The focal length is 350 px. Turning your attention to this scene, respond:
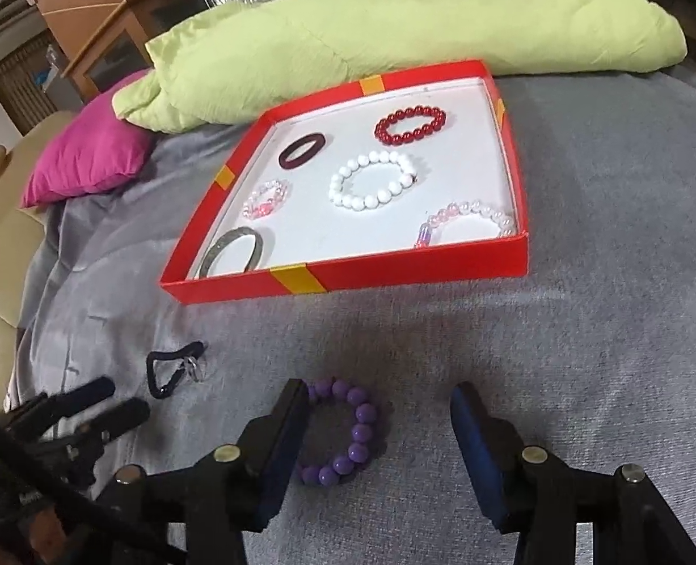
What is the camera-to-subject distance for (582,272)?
0.155 m

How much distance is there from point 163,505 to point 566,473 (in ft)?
0.319

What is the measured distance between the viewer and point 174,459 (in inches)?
7.38

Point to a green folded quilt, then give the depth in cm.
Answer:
[399,33], 30.3 cm

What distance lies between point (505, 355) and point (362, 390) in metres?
0.071

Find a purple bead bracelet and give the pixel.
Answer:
(350, 433)

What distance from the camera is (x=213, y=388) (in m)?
0.206

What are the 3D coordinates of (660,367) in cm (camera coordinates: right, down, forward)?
(14.1, 3.8, 10.7)

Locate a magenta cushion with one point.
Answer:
[86, 158]

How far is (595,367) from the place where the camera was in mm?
124

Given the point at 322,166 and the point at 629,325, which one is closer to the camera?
the point at 629,325

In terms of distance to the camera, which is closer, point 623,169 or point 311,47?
point 623,169

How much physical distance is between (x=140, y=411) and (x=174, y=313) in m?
0.107

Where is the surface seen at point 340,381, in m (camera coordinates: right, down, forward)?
(-0.004, 0.050, 0.170)

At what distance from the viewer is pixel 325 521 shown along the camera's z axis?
135 mm

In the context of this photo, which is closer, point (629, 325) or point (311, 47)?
point (629, 325)

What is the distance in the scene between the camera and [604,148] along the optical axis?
202mm

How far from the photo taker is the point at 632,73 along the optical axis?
243mm

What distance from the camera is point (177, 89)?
42.7 centimetres

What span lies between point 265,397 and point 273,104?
0.393 m

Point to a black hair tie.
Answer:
(169, 368)

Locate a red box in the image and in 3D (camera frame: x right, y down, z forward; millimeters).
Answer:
[370,277], at (13, -3, 193)
